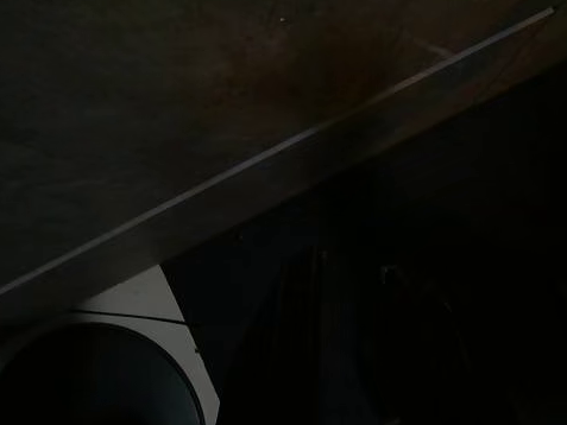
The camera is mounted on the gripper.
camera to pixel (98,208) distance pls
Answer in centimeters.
29.6 cm.
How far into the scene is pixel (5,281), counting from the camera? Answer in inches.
It's 14.2 in away.
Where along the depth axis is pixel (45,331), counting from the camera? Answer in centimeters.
Maybe 69.6 cm.
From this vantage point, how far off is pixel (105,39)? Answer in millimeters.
Looks like 150 mm.
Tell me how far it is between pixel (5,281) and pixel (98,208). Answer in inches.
approx 4.7 in
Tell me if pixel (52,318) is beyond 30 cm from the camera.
yes
